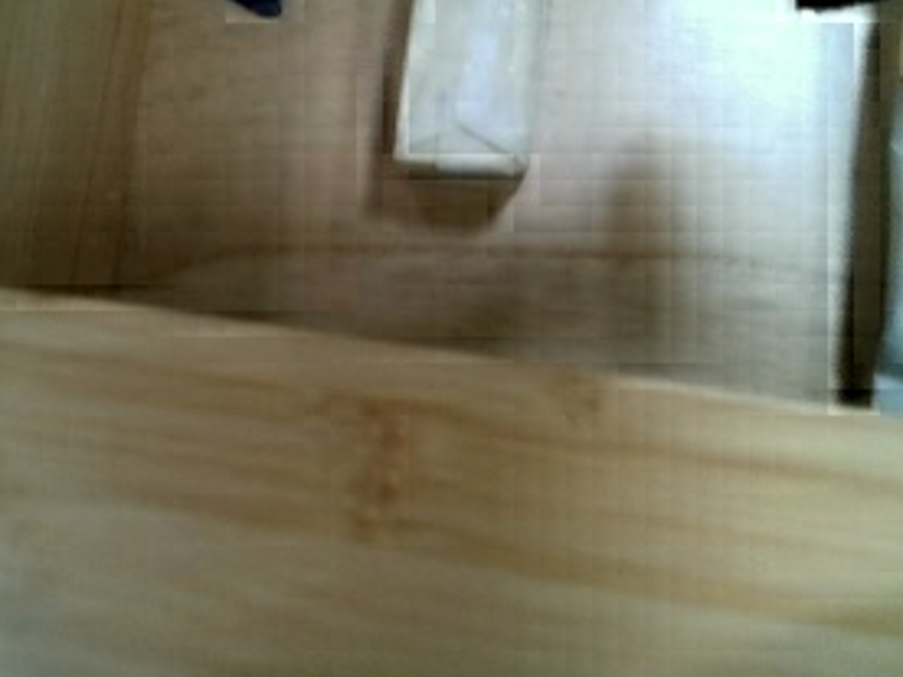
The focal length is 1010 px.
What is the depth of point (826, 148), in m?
0.247
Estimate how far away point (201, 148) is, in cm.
26.8
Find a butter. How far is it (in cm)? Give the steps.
Position in the image: (472, 31)
Edge pixels: (410, 23), (534, 37)
Apparent size = √((534 - 410)² + (37 - 23)²) = 125 px
Physical size ≈ 2.8 cm
Depth = focal length · physical size / apparent size = 1010 · 2.8 / 125 = 22.6 cm
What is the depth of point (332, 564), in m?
0.157
